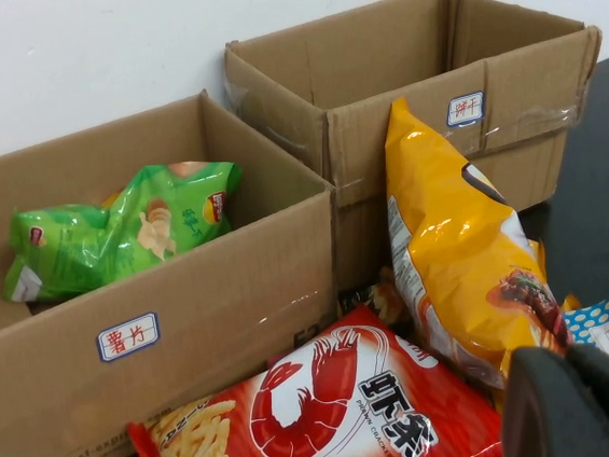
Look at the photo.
how far away is the surface at <152, 11> from the surface at <112, 383>
32.2 cm
The surface at <112, 383> is how far from the camera?
40.8 cm
Estimate the true distance between the surface at <243, 284> and the surface at <496, 140>.
26.8 cm
So is the surface at <243, 284> further from the camera than 21 cm, would you say? Reply YES or NO.
YES
From where this photo was taken, how far away is the surface at <97, 180>?
56.9 cm
Distance of the surface at <577, 374> from the lens?
9.8 cm
In this image, which is closer: the surface at <27, 429> or the surface at <152, 11>?
The surface at <27, 429>
